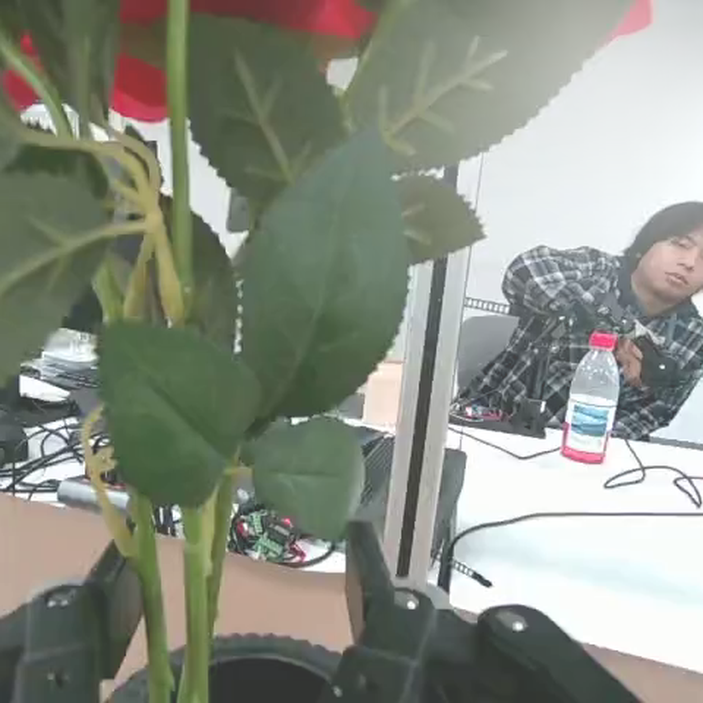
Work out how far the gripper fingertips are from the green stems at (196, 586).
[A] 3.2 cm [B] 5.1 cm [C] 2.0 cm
[A]

